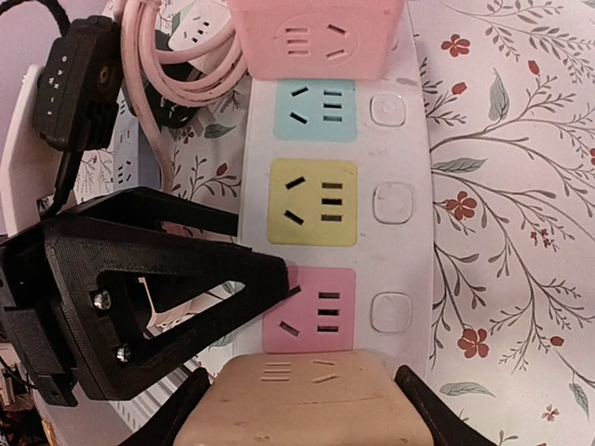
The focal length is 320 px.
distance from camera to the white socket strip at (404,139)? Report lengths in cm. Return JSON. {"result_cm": 12.2}
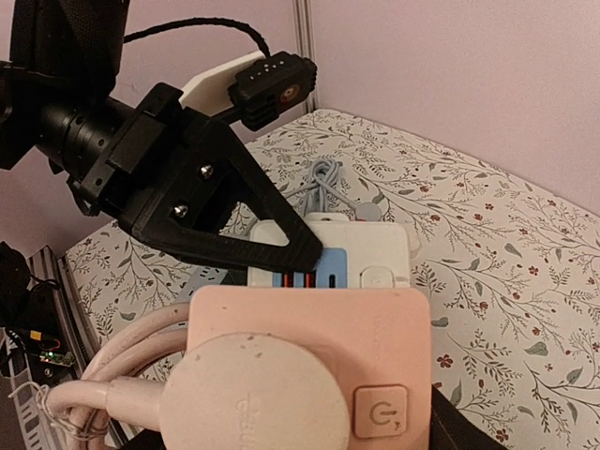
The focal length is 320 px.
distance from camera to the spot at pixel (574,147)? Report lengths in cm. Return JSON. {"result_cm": 41.2}
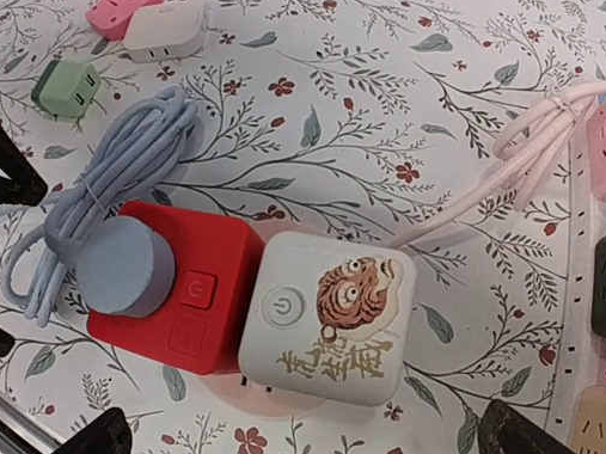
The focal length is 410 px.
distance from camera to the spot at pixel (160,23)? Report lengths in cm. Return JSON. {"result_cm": 28.3}
